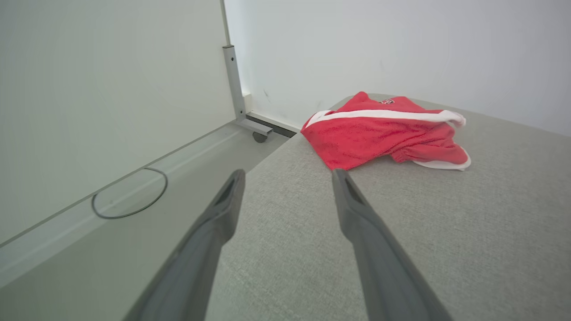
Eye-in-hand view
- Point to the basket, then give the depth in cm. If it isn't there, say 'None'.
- None
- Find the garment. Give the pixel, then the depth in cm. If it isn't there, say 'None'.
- (383,131), 25.8 cm
